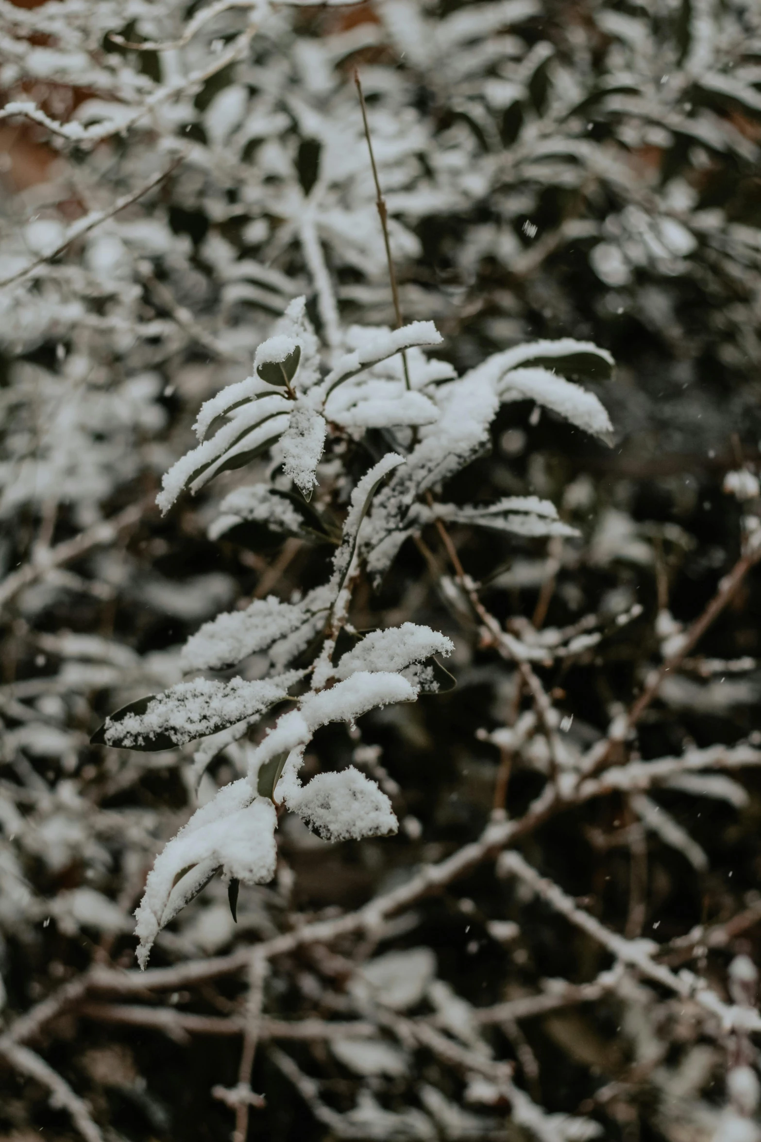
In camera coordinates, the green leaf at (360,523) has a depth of 32.1 cm.
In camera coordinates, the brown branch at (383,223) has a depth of 36.2 cm.
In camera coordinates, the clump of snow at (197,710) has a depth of 30.9 cm.
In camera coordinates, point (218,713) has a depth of 30.9 cm.
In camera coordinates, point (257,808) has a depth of 27.6 cm.
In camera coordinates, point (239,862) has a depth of 25.8 cm.
